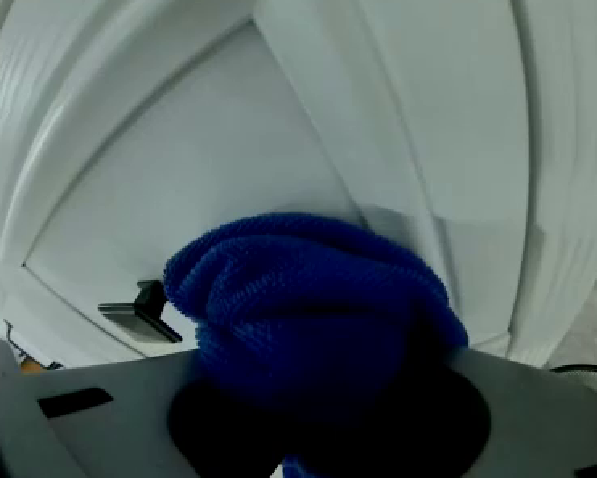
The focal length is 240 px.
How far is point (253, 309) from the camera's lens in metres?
0.08

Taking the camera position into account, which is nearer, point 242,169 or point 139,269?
point 242,169

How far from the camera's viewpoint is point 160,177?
2.68 inches

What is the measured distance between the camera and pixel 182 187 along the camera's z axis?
69 millimetres

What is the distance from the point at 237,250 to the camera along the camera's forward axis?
8.7 cm

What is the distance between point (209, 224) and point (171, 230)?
13 millimetres

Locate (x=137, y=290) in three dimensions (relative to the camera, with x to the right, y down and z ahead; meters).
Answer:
(-0.076, 0.026, 0.107)

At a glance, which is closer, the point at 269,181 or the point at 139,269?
the point at 269,181

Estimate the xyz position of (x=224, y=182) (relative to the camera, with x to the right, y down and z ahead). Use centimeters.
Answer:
(-2.1, -1.6, 6.7)

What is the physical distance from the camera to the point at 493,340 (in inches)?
4.24

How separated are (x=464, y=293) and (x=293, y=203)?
0.07 metres

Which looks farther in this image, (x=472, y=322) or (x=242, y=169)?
(x=472, y=322)

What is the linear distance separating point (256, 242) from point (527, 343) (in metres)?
0.17

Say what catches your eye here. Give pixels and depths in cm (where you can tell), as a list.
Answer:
- dark handle (139, 311): 9.8 cm
- blue cloth (311, 301)

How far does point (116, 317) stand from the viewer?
0.11 meters

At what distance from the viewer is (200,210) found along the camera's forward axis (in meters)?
0.08

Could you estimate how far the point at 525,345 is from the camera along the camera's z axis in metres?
0.11

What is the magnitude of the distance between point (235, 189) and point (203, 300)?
0.167 ft
